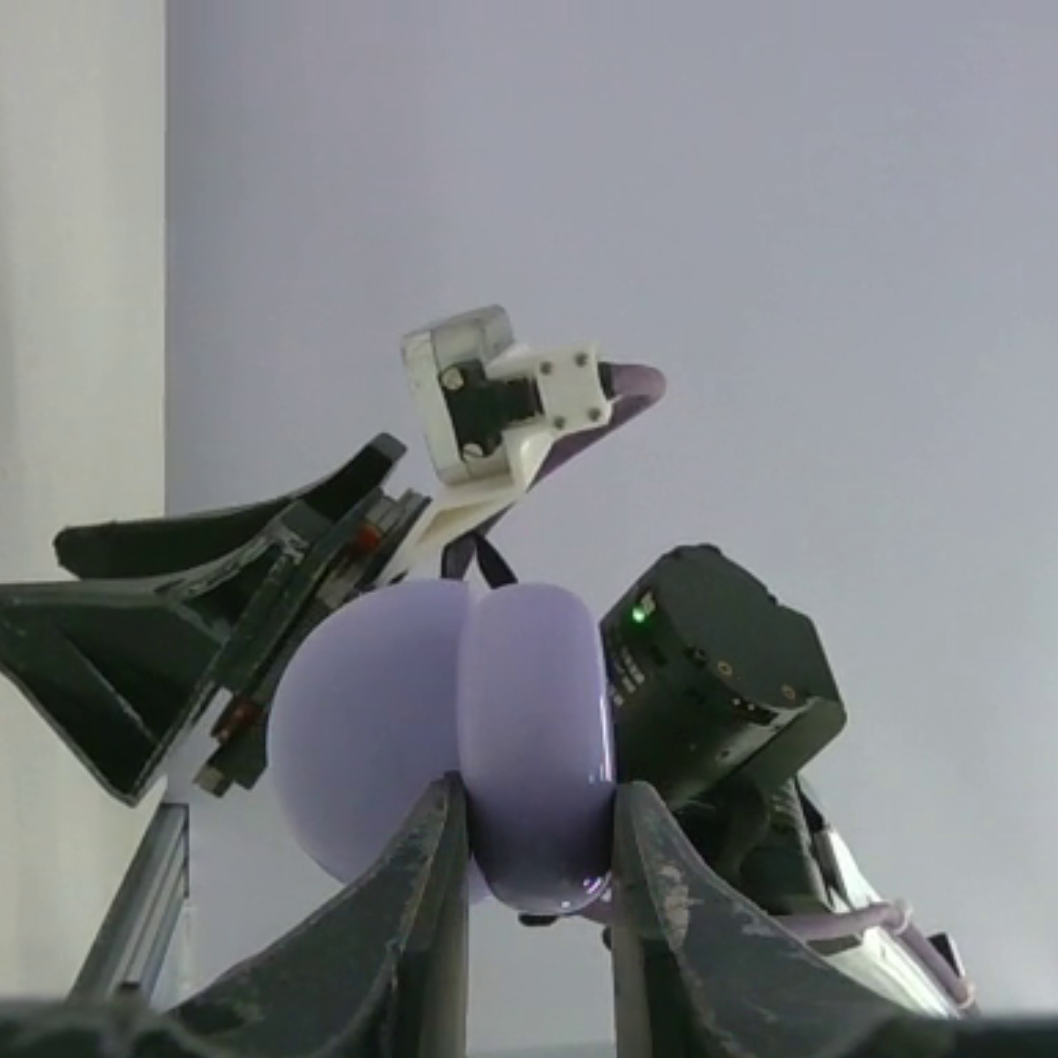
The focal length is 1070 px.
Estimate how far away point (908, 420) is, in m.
0.814
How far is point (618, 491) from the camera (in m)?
0.794
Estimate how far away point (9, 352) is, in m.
0.375
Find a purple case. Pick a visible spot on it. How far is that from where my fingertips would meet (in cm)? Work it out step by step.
Where the fingertips would meet: at (540, 794), depth ~ 14.9 cm
Purple case: at (472, 735), depth ~ 13.3 cm
Ahead = object depth - fingertip depth = 13.3 - 14.9 = -1.6 cm
Right of the fingertips ~ -0.8 cm
Down from the fingertips ~ -0.9 cm
Straight-line distance = sqrt(ahead**2 + right**2 + down**2) = sqrt((-1.6)**2 + (-0.8)**2 + (-0.9)**2) = 2.0 cm
